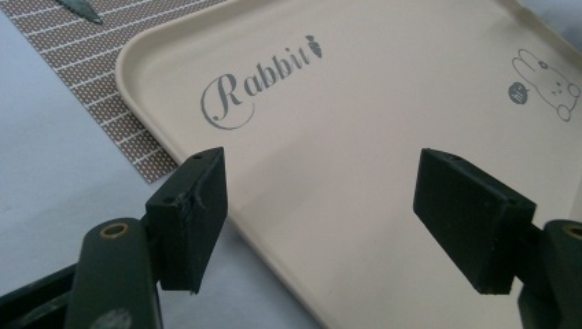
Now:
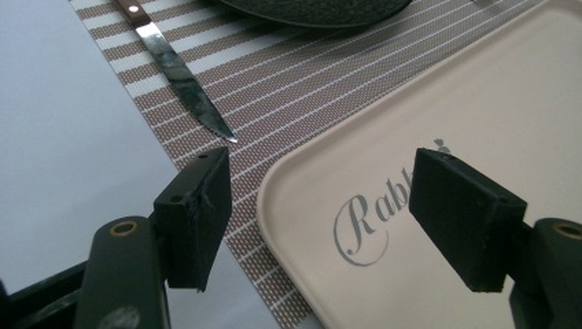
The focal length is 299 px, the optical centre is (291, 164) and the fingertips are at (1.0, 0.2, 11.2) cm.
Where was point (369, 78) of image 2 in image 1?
out of view
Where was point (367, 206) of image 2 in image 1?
[235, 83]
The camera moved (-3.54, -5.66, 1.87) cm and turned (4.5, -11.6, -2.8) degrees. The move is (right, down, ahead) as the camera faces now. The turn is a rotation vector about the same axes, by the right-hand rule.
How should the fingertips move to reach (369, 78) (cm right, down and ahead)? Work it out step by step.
Match in image 1: out of view, so can't triangulate
Depth ≈ 21.2 cm
Right of the camera = (x − centre x) × depth ÷ focal length = (369 − 291) × 21.2 ÷ 299 = 5.5 cm
Down from the camera = (y − centre y) × depth ÷ focal length = (78 − 164) × 21.2 ÷ 299 = -6.1 cm
Offset = (right, down, depth) − fingertips = (5.5, -6.1, 21.2) − (1.0, 0.2, 11.2) = (4.5, -6.3, 10.0) cm
Between the fingers? no
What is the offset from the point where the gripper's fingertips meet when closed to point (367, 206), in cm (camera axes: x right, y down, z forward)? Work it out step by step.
Match in image 1: (235, 83)
Lens distortion: small
With the camera's turn undone = (235, 83) rotated by (-4.5, 11.6, 2.8) degrees = (300, 108)
Disparity in y = 108 − 206 = -98 px
Pixels from centre = 108 − 164 = -56 px
Depth = (focal length × move down − pixels from centre × move ahead) ÷ disparity = (299 × (-5.66) − (-56) × 1.87) ÷ (-98) = (-1692.34 − (-104.72)) ÷ (-98) = -1587.62 ÷ (-98) = 16.2 cm
Right of the camera = (x − centre x) × depth ÷ focal length = (367 − 291) × 16.2 ÷ 299 = 4.1 cm
Down from the camera = (y − centre y) × depth ÷ focal length = (206 − 164) × 16.2 ÷ 299 = 2.3 cm
Offset = (right, down, depth) − fingertips = (4.1, 2.3, 16.2) − (1.0, 0.2, 11.2) = (3.1, 2.1, 5.0) cm
Between the fingers? no
